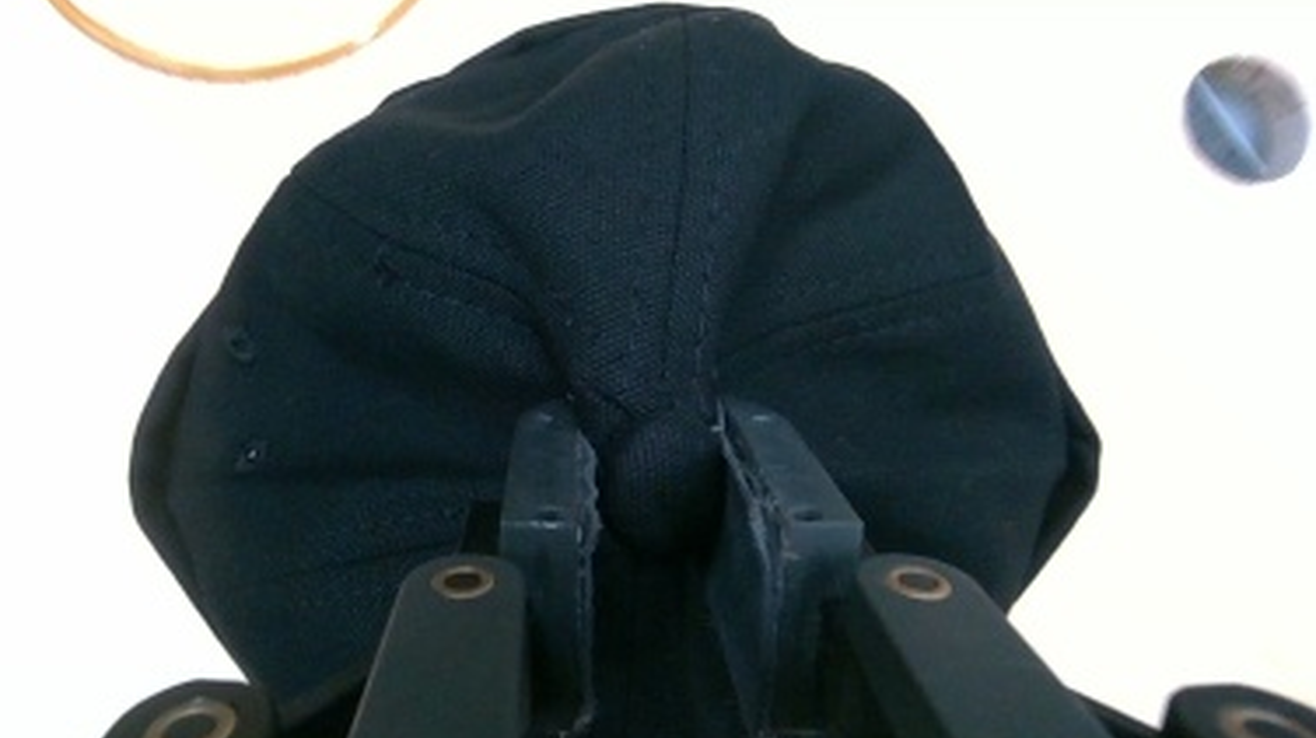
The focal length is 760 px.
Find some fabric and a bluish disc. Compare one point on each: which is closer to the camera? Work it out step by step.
Fabric: pixel (631, 257), depth ≈ 10.6 cm
Bluish disc: pixel (1244, 117), depth ≈ 28.3 cm
Comparison: 10.6 < 28.3
Closer: fabric
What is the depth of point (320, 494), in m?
0.128
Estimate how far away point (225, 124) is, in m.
0.260
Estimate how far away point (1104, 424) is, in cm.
26.8
